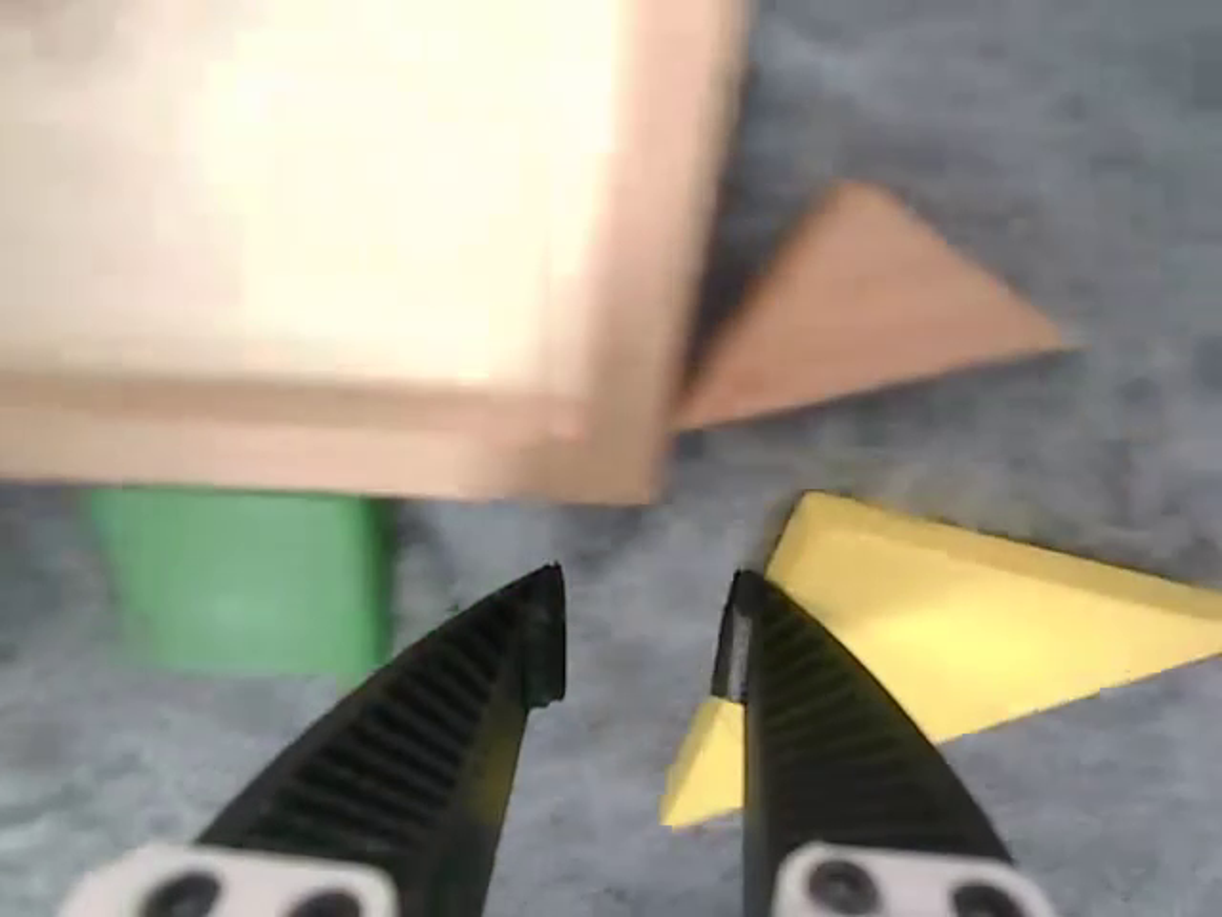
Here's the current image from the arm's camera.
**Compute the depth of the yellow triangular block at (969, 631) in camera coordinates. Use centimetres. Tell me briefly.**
Maybe 12.4cm.

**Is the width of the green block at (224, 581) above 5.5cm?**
No

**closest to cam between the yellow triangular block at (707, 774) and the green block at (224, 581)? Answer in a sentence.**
The nearer one is the green block.

